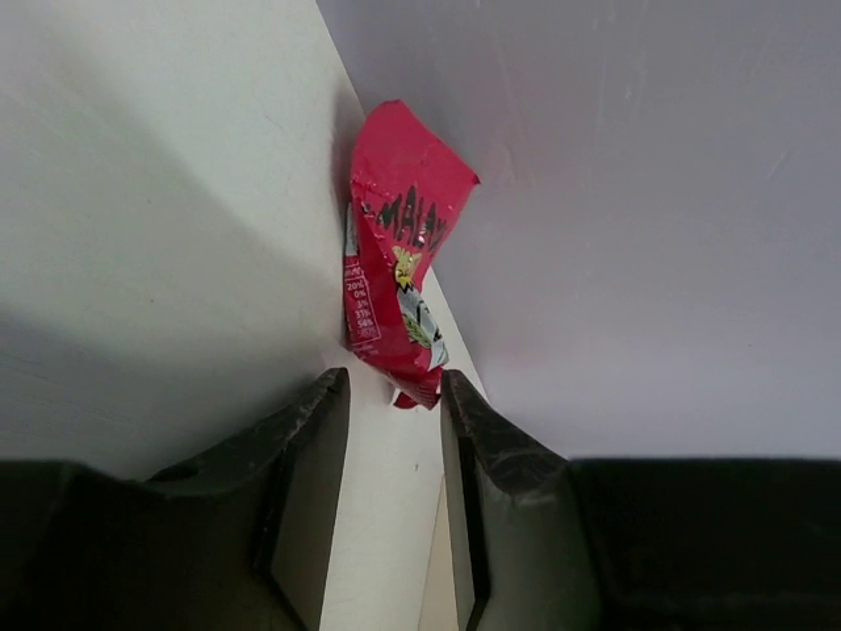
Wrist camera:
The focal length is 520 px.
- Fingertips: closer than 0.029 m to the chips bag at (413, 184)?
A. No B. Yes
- A.
